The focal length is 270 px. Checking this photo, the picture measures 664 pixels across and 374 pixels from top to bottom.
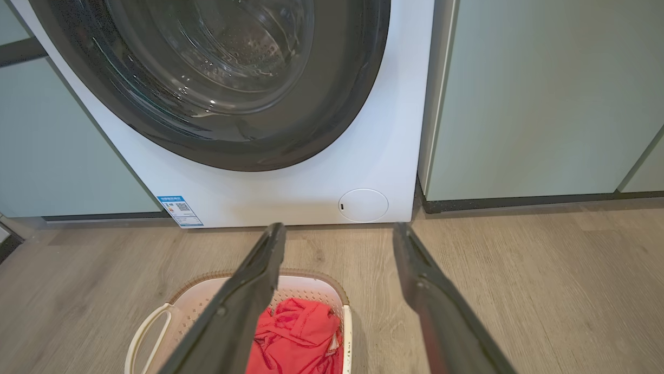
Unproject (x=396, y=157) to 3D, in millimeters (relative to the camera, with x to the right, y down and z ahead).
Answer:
(123, -57, 513)

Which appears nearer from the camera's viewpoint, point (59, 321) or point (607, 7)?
point (607, 7)

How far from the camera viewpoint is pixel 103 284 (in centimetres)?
65.2

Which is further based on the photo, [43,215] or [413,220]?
[43,215]

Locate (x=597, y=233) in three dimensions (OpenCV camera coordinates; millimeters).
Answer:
(608, 108, 587)

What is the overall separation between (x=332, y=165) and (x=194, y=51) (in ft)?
0.98

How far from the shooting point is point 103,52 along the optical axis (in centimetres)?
39.8

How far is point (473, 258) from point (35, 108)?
943 millimetres

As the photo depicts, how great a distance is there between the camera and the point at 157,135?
1.552 ft

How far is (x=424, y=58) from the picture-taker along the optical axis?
1.288ft

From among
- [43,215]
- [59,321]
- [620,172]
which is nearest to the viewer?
[620,172]

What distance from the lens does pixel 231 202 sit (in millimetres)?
629

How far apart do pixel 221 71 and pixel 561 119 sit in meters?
0.60

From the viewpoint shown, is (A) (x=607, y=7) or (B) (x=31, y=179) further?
(B) (x=31, y=179)

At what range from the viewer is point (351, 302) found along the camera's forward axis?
54.0 cm

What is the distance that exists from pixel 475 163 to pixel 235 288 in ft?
1.83

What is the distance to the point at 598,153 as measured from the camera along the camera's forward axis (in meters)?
0.51

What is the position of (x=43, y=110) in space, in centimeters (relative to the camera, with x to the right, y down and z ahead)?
(-55.9, -14.8, 49.6)

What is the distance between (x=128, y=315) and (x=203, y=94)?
512mm

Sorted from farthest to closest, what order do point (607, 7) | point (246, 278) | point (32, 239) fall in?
point (32, 239) > point (607, 7) > point (246, 278)

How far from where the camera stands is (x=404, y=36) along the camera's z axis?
371mm

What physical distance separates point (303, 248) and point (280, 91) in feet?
1.23

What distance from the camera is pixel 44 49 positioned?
1.352 ft
